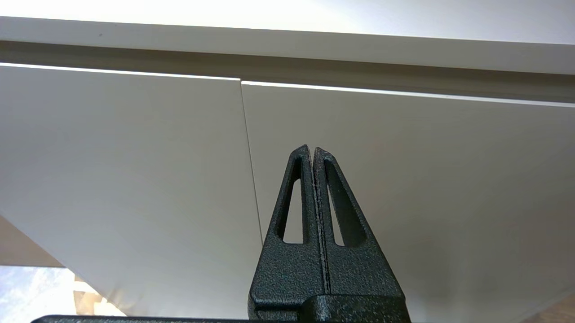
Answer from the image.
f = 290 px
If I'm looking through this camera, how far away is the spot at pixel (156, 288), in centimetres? 71.7 cm
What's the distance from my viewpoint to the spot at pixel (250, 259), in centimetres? 53.5 cm
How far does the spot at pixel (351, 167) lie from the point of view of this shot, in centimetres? 33.5 cm
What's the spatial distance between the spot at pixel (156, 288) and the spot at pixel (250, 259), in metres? 0.342 m
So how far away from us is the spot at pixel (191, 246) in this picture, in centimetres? 53.4 cm
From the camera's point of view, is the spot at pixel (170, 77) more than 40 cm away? nope
